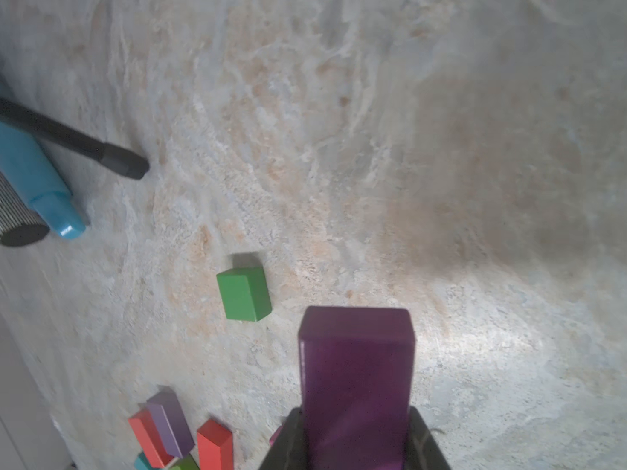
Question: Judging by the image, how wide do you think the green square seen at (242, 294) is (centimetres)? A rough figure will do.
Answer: 3 cm.

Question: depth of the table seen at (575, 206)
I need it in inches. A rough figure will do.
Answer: 4 in.

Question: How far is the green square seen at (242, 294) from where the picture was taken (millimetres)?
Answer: 193 mm.

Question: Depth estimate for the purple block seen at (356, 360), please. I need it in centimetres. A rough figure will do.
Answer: 8 cm.

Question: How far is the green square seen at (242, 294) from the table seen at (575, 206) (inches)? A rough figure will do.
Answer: 7 in.

